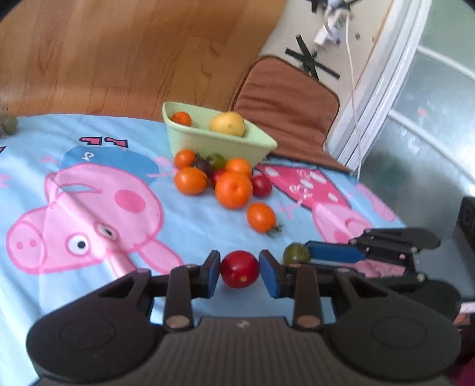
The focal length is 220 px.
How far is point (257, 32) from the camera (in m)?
0.386
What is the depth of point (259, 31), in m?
0.386
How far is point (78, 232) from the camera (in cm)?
14.2
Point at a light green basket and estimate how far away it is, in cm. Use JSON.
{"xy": [254, 145], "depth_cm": 30.0}
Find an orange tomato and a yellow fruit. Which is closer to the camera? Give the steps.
Orange tomato: pixel (233, 189), depth ≈ 22.9 cm
Yellow fruit: pixel (228, 122), depth ≈ 36.7 cm
Comparison: 22.9 < 36.7
Closer to the camera: orange tomato
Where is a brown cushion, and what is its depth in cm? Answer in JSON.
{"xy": [276, 95], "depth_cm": 52.5}
